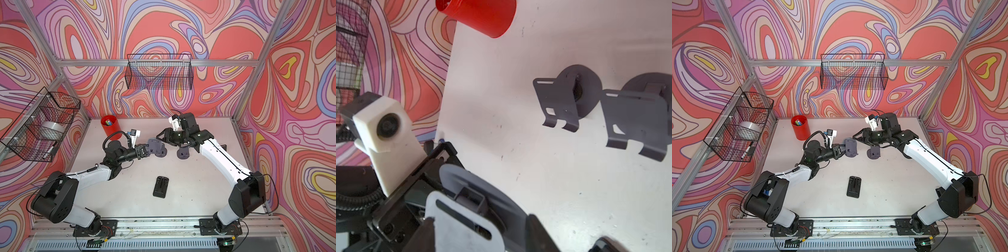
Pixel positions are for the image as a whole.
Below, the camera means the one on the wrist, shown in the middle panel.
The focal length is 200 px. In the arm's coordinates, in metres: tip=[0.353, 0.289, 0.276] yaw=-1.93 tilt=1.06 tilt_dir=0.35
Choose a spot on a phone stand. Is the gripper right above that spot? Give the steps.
Phone stand: at (468, 246)
Going straight down, the gripper lands at: (638, 192)
Gap right in the image: about -0.028 m
Gap up in the image: about -0.017 m
Image right, in the arm's axes = (cos(yaw), sin(yaw)) = (cos(-1.93), sin(-1.93)) = (-0.352, -0.936)
Image up, in the arm's axes = (-sin(yaw), cos(yaw)) = (0.936, -0.352)
Move = gap right * image right + gap up * image up = -0.028 * (-0.352, -0.936) + (-0.017) * (0.936, -0.352) = (-0.006, 0.032) m
Target = tip + move = (0.353, 0.289) + (-0.006, 0.032) = (0.347, 0.321) m
Distance to move = sqrt((-0.006)^2 + 0.032^2) = 0.033 m
Lined up (within 0.02 m)? 0.033 >= 0.02, so no
